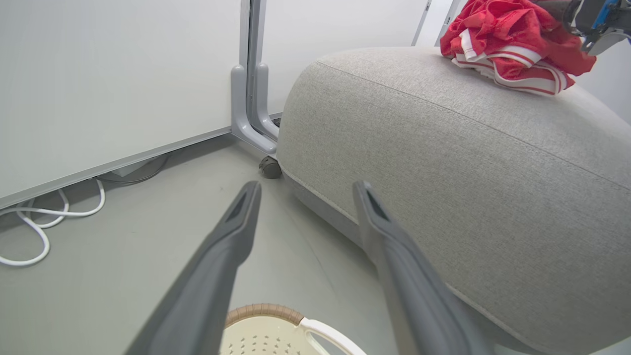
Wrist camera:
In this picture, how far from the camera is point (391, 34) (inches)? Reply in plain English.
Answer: 44.0in or so.
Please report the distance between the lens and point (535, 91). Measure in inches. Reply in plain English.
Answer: It's roughly 12.5in from the lens.
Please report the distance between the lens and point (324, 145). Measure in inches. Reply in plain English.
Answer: Roughly 15.9in.
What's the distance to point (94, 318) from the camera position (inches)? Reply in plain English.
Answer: The camera is 13.5in from point (94, 318).
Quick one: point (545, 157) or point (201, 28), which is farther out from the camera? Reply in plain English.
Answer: Point (201, 28) is deeper.
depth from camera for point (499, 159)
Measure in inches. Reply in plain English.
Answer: The depth is 10.4in.
